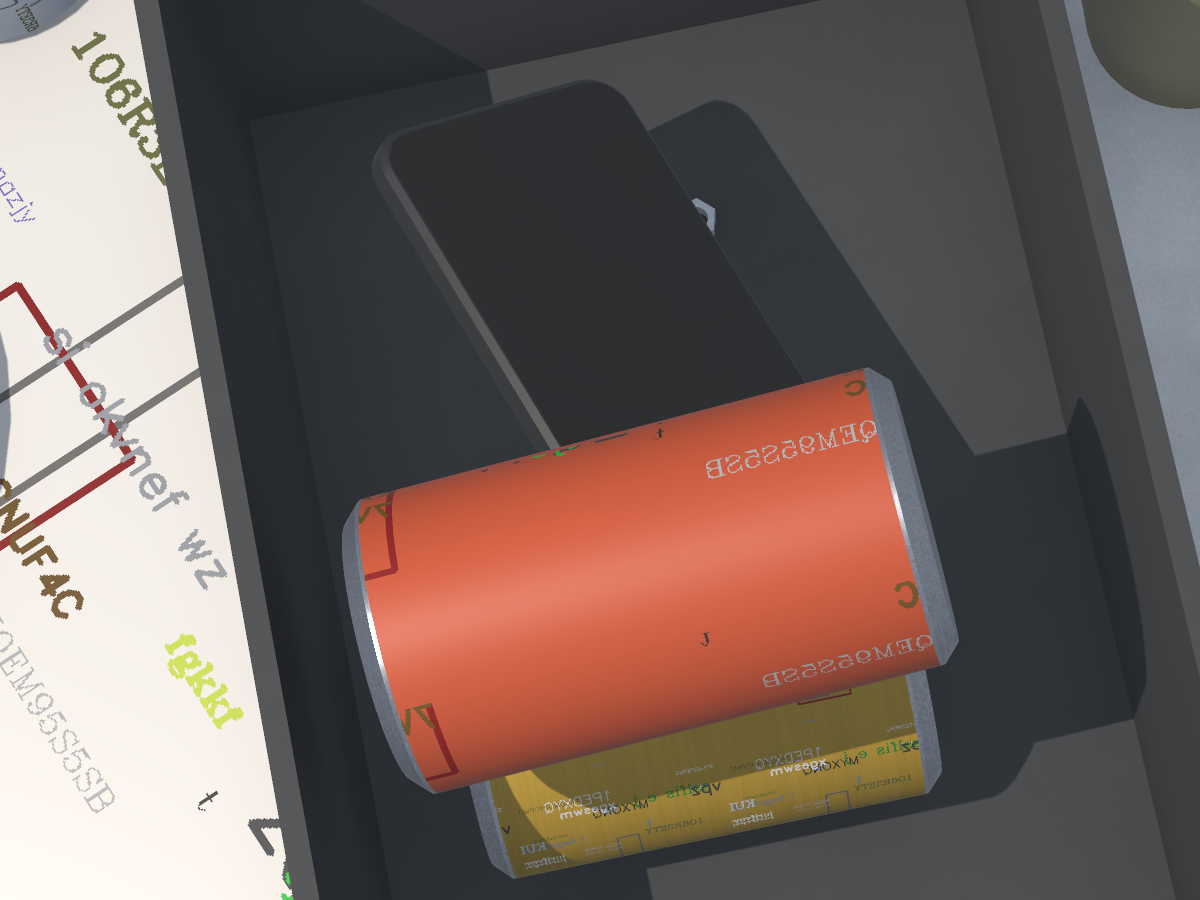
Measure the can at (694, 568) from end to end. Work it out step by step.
Actual size ≈ 12.3 cm
Endpoints: (360, 654), (927, 510)
Apparent size = √((927 − 360)² + (654 − 510)²) = 585 px
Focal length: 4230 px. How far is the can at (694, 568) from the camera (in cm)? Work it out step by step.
Distance = focal length × actual size / apparent size = 4230 × 12.3 / 585 = 88.9 cm
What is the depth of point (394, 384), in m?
1.084
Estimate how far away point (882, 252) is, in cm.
108.4
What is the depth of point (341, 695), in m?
1.028
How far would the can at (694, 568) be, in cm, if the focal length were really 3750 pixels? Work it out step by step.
Distance = focal length × actual size / apparent size = 3750 × 12.3 / 585 = 78.8 cm
